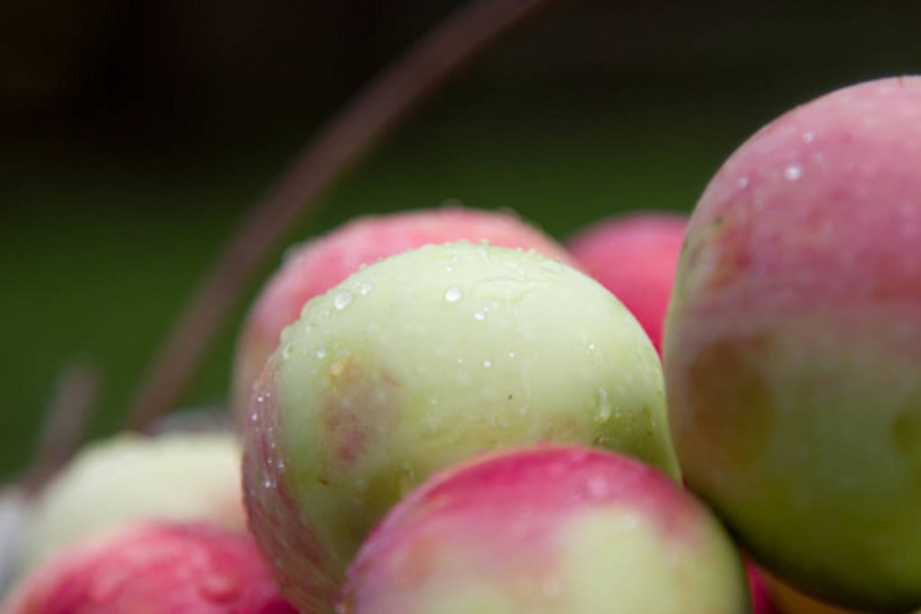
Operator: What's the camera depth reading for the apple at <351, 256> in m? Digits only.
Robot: 0.356
